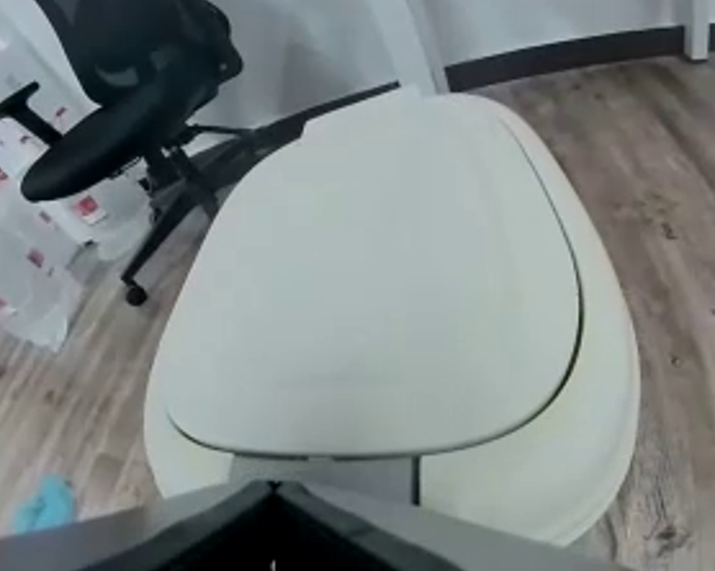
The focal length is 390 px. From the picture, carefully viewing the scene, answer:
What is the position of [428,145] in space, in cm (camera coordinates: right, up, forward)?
(4.1, 7.9, 21.7)

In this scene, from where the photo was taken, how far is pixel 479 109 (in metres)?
0.230

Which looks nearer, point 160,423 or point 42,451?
point 160,423

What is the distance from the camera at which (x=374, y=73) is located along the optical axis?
3.579ft

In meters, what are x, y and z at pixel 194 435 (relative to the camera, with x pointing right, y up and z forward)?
(-0.063, -0.060, 0.137)

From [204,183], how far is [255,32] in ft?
1.650

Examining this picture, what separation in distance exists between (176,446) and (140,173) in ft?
4.611

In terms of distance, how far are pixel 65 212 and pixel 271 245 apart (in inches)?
63.16

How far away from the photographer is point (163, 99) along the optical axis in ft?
1.900

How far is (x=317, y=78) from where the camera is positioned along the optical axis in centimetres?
111.8

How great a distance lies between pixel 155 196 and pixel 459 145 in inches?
52.21

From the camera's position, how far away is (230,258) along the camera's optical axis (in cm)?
20.8

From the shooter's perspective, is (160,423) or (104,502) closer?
(160,423)

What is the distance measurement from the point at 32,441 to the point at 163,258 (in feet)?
2.167

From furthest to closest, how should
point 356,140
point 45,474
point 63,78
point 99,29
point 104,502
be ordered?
point 63,78 → point 99,29 → point 45,474 → point 104,502 → point 356,140

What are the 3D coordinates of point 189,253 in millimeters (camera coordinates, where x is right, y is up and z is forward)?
(-485, 97, 1048)

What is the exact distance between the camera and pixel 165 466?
13.6cm

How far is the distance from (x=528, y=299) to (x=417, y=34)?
1.755 ft

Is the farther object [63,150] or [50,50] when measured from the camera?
[50,50]

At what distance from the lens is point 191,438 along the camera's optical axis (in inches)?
5.42

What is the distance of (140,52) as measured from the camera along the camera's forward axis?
88.3 centimetres

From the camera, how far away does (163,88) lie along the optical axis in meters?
0.575

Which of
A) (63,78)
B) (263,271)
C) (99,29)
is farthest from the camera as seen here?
(63,78)
